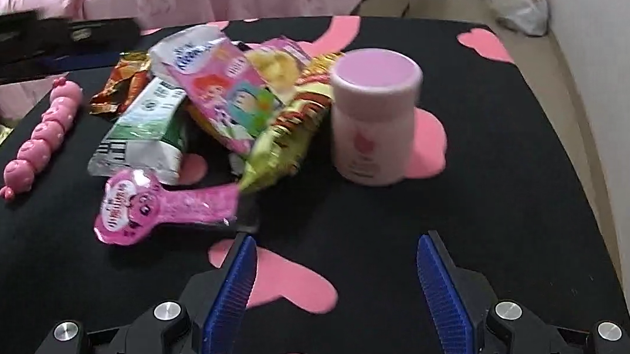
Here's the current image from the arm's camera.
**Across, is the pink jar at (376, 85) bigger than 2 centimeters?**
yes

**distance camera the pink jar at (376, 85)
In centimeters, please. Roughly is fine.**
18

